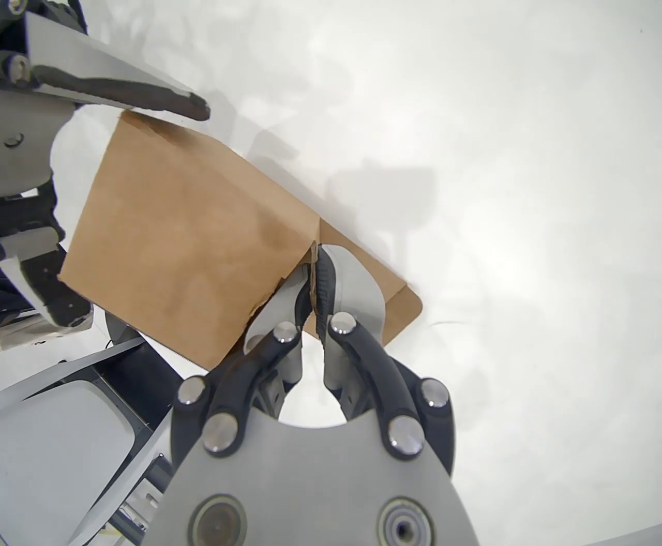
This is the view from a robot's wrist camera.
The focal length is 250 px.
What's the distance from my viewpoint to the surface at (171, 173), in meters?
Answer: The depth is 0.095 m.
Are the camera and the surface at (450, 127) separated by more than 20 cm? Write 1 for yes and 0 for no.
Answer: 0
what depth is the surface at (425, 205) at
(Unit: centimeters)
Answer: The camera is 16.1 cm from the surface at (425, 205).
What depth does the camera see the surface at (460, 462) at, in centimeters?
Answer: About 22.9 cm from the camera.
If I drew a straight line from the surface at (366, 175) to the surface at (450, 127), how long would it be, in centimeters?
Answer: Just about 5.7 cm.
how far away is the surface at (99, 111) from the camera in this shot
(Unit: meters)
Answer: Around 0.206 m.
